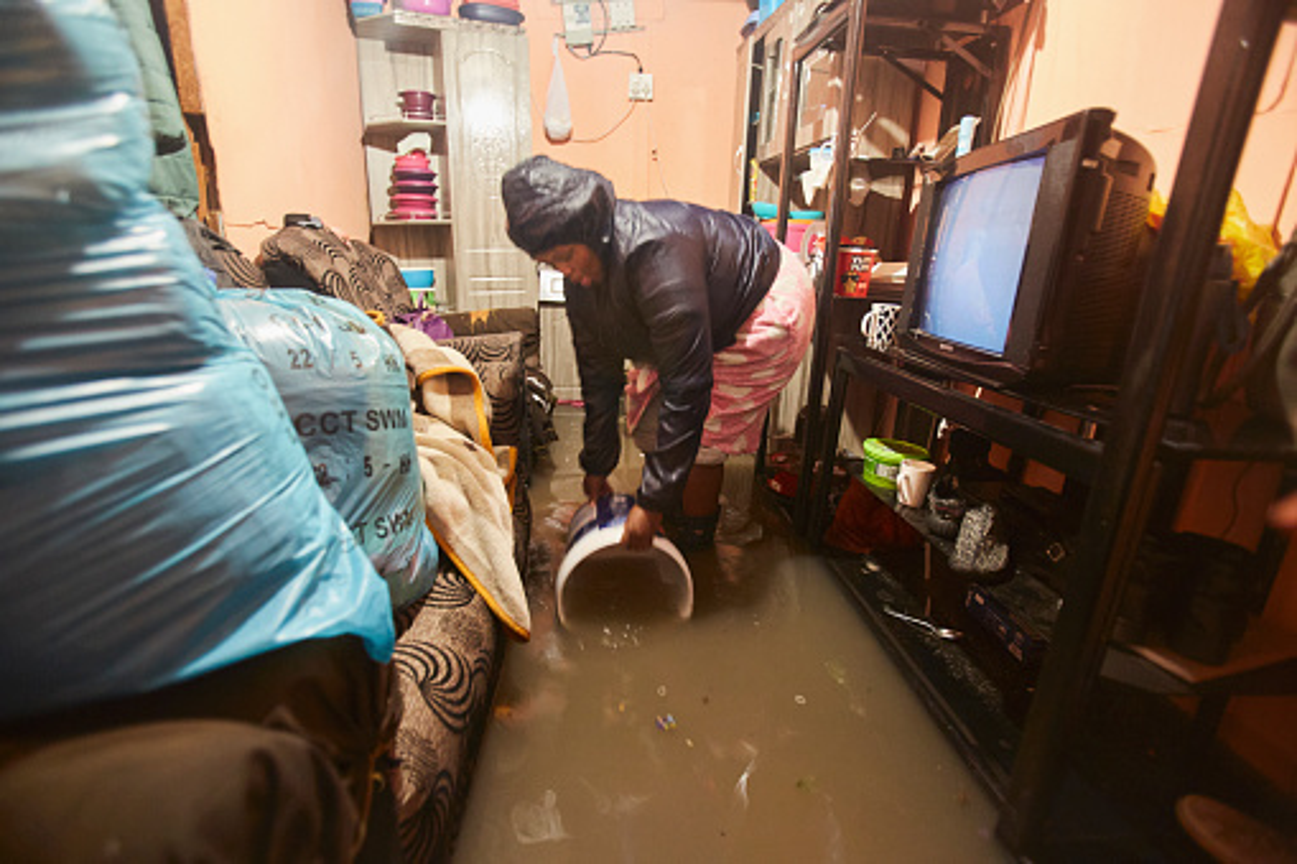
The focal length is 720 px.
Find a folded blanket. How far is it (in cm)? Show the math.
Location: (465, 475)
Endpoints: (424, 335), (515, 635)
Apparent size = sqrt((515 - 424)^2 + (635 - 335)^2) = 313 px
Physical size ≈ 63.0 cm
Depth = focal length * physical size / apparent size = 720 * 63.0 / 313 = 144.9 cm
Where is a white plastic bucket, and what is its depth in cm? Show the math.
Location: (617, 569)
Endpoints: (569, 544), (691, 610)
Apparent size = sqrt((691 - 569)^2 + (610 - 544)^2) = 139 px
Physical size ≈ 35.6 cm
Depth = focal length * physical size / apparent size = 720 * 35.6 / 139 = 184.4 cm
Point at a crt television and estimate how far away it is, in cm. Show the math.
Location: (1030, 258)
Endpoints: (954, 373), (1114, 115)
Apparent size = sqrt((1114 - 954)^2 + (373 - 115)^2) = 304 px
Physical size ≈ 53.9 cm
Depth = focal length * physical size / apparent size = 720 * 53.9 / 304 = 127.7 cm
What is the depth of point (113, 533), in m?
0.640
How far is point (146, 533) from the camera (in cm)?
65.1
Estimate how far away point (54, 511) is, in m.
0.620
